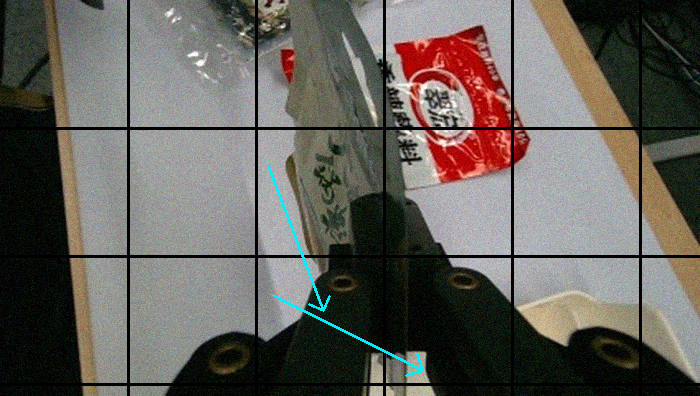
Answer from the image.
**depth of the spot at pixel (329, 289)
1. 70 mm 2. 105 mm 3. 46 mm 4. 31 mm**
1

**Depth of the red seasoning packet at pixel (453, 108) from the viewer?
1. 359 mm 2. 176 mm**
1

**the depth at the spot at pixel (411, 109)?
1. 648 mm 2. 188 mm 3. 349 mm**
3

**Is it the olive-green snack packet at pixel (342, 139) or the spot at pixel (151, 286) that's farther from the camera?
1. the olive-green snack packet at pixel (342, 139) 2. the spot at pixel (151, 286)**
2

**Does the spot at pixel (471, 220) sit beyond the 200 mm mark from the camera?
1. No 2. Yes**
2

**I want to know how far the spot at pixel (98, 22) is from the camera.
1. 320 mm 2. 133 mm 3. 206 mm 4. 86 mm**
1

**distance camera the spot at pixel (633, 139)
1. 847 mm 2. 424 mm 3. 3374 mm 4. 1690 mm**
2

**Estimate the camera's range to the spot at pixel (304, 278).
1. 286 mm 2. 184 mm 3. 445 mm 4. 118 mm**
1

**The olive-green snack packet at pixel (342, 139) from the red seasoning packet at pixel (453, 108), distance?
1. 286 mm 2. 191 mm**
1

